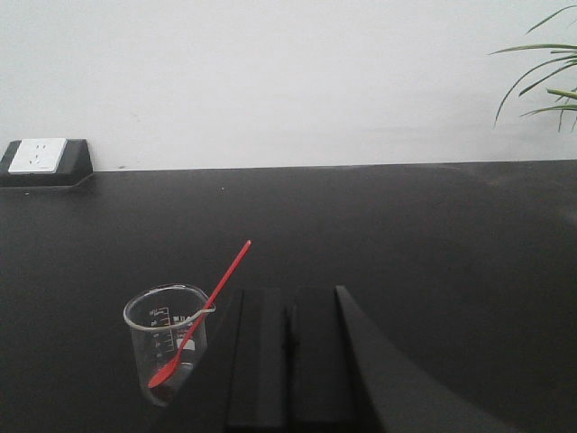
how far away is the black counter at pixel (406, 234) from the camera in this shot
(in inches) Number only. -> 24.3
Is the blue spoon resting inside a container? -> The spoon is red, not blue, and it is resting in a clear cup.
Estimate the distance between the camera and the point at (138, 43). (in inches) Number only. -> 31.7
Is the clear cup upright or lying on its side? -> The clear cup is standing upright.
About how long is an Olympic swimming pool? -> 50 metres
Of the point at (392, 202) and the point at (54, 126), which is a longer way from the camera? -> point at (54, 126)
What's the camera depth reading for the point at (489, 45), in inches? Number only. -> 33.6
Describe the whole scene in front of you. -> A dark surface stretches out in front of a plain white wall, with a clear measuring cup holding a red spoon on the left side. A black box-like object with a white panel sits near the wall at the far left, and some thin green leaves hang into view at the upper right. Dark gripper parts show at the bottom of the view.
